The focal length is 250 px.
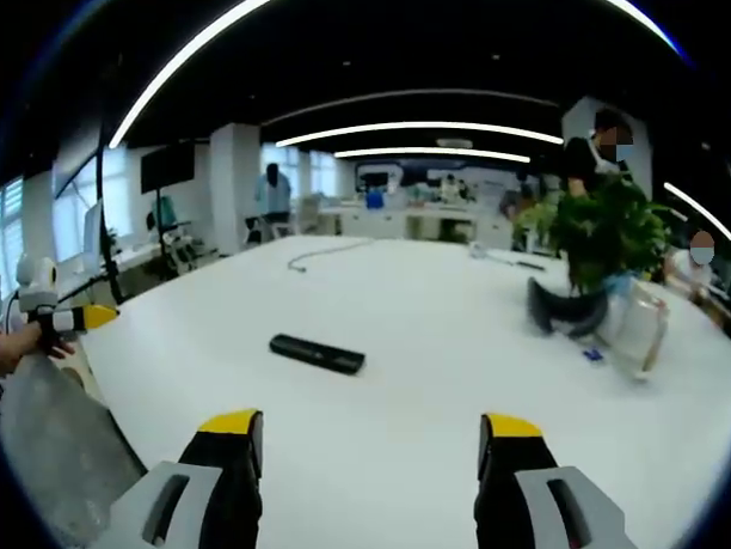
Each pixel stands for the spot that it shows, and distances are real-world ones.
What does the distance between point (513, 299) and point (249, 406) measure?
0.56 metres

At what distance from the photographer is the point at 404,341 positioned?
0.38 m

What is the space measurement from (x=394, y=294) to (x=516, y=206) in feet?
8.12

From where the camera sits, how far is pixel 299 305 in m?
0.51

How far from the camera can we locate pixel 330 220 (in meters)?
3.47

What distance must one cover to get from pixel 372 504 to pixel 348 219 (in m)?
2.82

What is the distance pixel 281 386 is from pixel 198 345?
0.660ft

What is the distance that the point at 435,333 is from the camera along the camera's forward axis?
0.40 metres

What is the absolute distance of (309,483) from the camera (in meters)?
0.16

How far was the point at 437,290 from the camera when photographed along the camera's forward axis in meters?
0.58

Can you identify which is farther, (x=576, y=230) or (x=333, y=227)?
(x=333, y=227)

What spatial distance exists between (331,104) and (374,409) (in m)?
4.04

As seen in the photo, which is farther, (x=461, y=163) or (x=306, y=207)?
(x=461, y=163)

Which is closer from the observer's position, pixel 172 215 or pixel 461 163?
pixel 172 215

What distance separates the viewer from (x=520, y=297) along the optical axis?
1.735 ft

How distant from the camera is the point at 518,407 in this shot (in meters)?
0.23

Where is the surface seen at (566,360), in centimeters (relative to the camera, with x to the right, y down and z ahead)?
(31.9, 13.0, 28.9)

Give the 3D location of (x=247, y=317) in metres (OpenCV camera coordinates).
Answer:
(-0.234, 0.083, 0.461)

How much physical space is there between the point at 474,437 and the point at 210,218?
14.756ft

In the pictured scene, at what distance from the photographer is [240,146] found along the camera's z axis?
3186 mm

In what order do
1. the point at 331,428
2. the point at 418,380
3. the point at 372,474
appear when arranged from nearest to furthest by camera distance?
the point at 372,474 → the point at 331,428 → the point at 418,380

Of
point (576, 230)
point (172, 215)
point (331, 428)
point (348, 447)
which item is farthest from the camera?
point (172, 215)

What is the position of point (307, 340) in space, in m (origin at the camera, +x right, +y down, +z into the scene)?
(-0.093, 0.105, 0.389)
